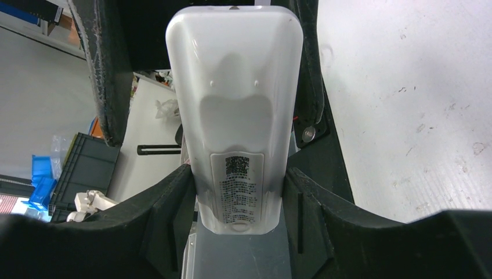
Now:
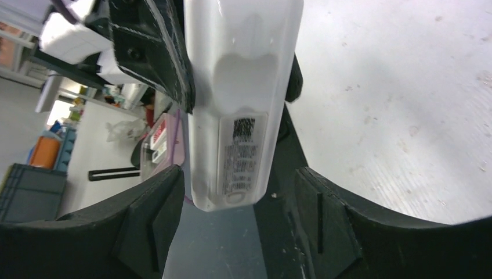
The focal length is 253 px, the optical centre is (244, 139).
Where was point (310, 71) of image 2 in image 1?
[359, 65]
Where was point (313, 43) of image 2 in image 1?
[365, 34]
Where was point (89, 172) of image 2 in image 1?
[138, 147]
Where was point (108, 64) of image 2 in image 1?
hidden
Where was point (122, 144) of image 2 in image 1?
[169, 121]
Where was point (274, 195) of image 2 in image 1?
hidden
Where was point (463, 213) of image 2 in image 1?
out of view
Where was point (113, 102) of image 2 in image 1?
[163, 80]
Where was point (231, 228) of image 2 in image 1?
hidden
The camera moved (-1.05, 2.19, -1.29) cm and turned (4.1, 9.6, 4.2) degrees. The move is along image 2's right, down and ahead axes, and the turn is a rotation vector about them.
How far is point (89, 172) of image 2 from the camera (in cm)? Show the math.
In image 1: (138, 147)
Lens distortion: small
With the camera's turn undone = (138, 147) rotated by (-4.1, -9.6, -4.2) degrees = (85, 177)
Disparity in y = 177 − 172 = 5 px, too small to triangulate
Estimated depth ≈ 160.7 cm
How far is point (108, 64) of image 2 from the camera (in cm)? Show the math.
In image 1: hidden, so can't triangulate
Estimated depth ≈ 43.8 cm
